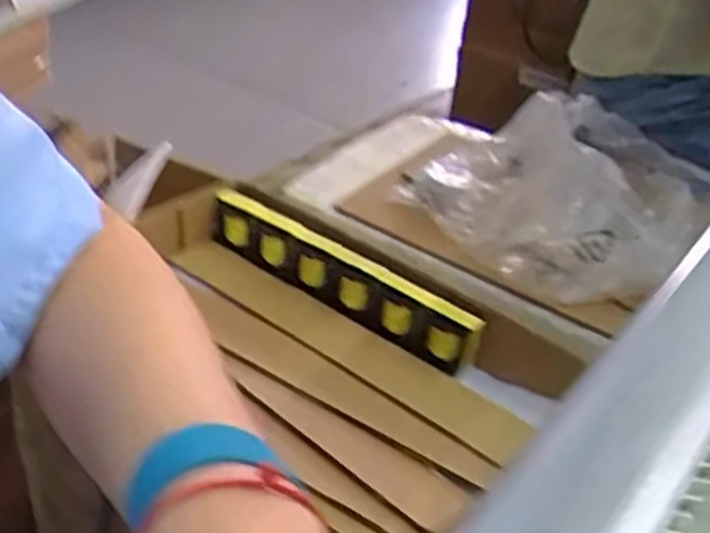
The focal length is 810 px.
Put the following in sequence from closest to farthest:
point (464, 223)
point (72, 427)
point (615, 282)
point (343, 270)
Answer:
1. point (72, 427)
2. point (343, 270)
3. point (615, 282)
4. point (464, 223)

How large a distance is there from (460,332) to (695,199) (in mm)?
370

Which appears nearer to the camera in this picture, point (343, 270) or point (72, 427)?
point (72, 427)

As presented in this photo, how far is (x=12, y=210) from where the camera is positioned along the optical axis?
0.875 ft

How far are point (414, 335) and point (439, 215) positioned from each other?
22.0cm

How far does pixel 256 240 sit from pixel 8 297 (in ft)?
1.399

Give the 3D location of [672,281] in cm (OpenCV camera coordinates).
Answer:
(26.9, 1.3, 69.3)

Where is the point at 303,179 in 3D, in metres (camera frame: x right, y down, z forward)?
(-0.056, -0.095, 0.898)

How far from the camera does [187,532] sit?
0.616 feet

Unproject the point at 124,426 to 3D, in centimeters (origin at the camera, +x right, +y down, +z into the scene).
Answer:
(-7.8, 5.4, 27.4)

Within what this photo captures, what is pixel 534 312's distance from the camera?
743mm

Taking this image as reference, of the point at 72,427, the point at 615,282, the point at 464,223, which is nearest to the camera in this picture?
the point at 72,427

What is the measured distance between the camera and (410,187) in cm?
87.2

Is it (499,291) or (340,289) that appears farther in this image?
(499,291)

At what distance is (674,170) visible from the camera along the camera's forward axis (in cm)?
83.0

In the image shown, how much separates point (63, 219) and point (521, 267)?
1.752ft

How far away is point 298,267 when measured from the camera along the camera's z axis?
68.2 cm

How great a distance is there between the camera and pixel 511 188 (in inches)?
32.51

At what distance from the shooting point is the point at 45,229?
28.4cm

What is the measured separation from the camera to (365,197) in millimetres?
876

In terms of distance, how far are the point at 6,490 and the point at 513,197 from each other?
566mm

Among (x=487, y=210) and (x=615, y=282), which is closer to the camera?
(x=615, y=282)

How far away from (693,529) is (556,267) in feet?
1.279
